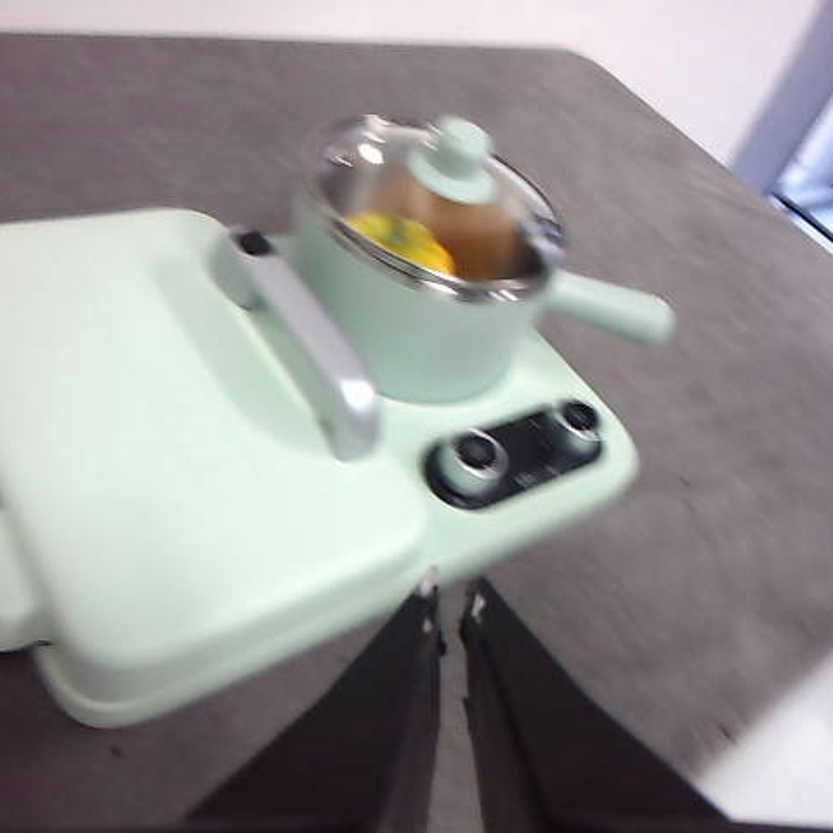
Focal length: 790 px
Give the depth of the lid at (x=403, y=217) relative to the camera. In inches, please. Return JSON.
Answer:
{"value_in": 19.3}
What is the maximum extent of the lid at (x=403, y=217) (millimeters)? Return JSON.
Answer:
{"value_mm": 152}
